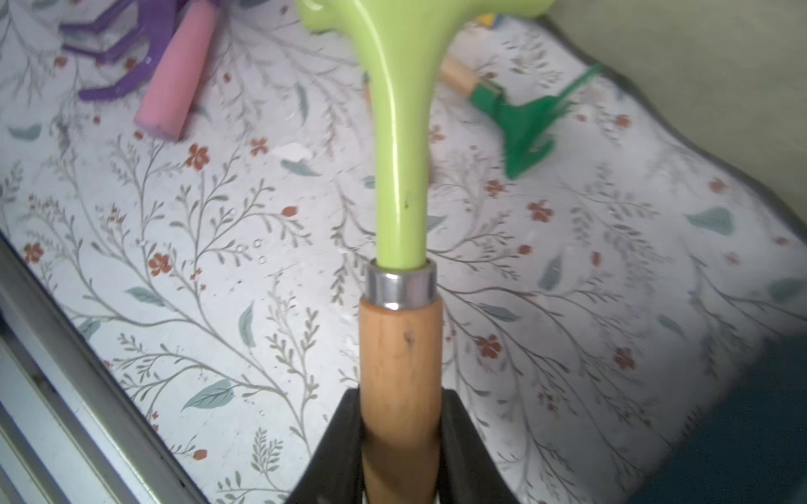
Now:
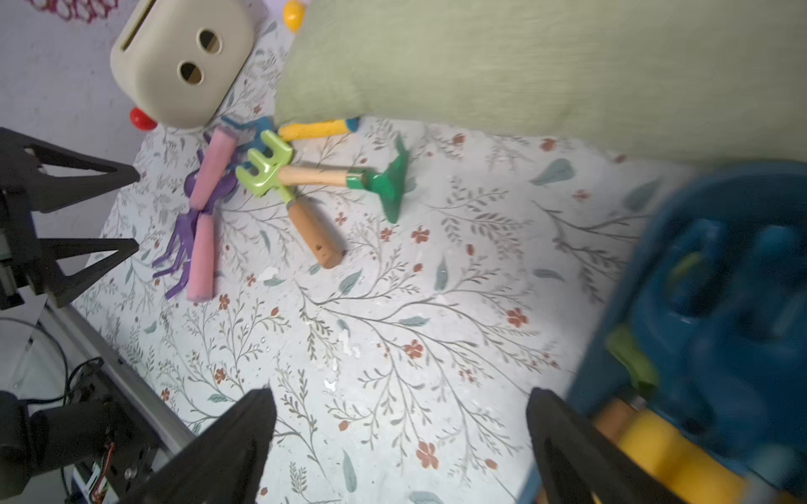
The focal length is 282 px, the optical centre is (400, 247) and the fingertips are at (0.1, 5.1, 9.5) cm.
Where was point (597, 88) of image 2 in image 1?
out of view
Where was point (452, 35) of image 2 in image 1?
out of view
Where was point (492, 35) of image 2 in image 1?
out of view
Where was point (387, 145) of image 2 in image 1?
[530, 74]
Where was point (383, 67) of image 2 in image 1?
out of view
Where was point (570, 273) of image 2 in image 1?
[694, 334]
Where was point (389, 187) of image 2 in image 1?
[522, 130]
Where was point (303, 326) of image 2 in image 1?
[332, 251]
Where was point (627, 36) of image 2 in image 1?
out of view
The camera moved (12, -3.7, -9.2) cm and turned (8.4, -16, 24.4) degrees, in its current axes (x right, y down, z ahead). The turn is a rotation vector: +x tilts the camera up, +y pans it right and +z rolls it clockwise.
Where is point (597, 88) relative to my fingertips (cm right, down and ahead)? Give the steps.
In image 1: out of view, so can't triangulate
Estimated depth ~ 15.2 cm
Right of the camera ~ 10.7 cm
Down from the camera ~ -8.0 cm
Offset = (right, down, depth) - fingertips = (10.7, -8.0, 15.2) - (0.1, 5.1, 9.5) = (10.6, -13.1, 5.7) cm
Between the fingers? no
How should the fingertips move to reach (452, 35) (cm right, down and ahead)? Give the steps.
In image 1: out of view, so can't triangulate
Estimated depth ~ 17.2 cm
Right of the camera ~ 3.2 cm
Down from the camera ~ -12.1 cm
Offset = (right, down, depth) - fingertips = (3.2, -12.1, 17.2) - (0.1, 5.1, 9.5) = (3.1, -17.2, 7.7) cm
Between the fingers? no
